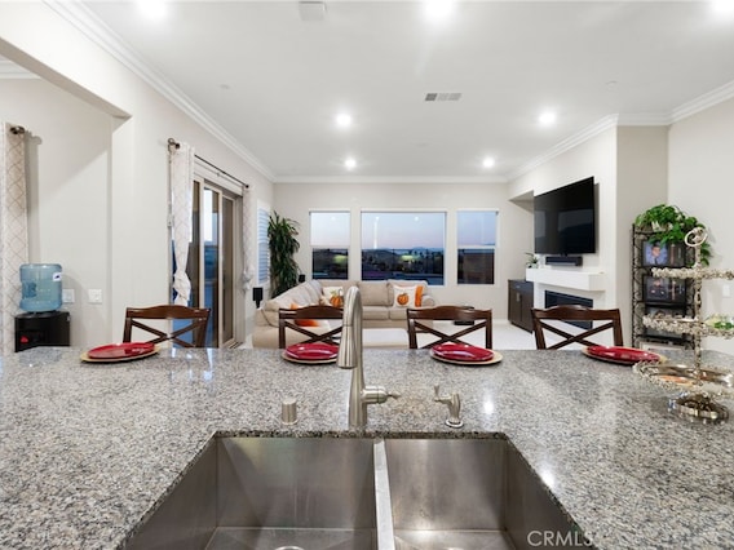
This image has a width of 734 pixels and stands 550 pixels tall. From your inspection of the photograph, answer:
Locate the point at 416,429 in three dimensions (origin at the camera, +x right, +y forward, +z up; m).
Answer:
(0.12, 0.96, -0.38)

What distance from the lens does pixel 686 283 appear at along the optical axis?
4.20 meters

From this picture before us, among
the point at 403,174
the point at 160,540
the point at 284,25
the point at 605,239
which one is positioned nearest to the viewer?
the point at 160,540

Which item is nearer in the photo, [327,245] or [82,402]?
[82,402]

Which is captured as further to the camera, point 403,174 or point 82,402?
point 403,174

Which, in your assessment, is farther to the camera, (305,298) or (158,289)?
(305,298)

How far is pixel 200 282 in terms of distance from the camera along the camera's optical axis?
419cm

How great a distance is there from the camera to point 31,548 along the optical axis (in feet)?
1.72

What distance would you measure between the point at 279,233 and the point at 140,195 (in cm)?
395

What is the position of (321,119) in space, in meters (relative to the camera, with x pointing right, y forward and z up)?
(-0.52, 4.25, 1.72)

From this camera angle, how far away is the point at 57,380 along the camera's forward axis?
4.10ft

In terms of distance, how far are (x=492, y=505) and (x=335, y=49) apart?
116 inches

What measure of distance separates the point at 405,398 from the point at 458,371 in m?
0.37

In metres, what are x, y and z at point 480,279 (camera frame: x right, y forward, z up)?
(2.16, 7.51, -0.09)

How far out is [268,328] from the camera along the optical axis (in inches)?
143

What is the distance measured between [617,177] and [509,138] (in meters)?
1.31

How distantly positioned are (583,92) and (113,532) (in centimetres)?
444

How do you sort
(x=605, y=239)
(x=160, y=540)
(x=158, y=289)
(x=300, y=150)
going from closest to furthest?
(x=160, y=540)
(x=158, y=289)
(x=605, y=239)
(x=300, y=150)

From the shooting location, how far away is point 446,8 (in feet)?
7.83

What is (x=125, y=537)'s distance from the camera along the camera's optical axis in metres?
0.56

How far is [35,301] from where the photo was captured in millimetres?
2717

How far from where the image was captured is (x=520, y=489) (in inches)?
36.0

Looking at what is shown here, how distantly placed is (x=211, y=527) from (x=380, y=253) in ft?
22.3
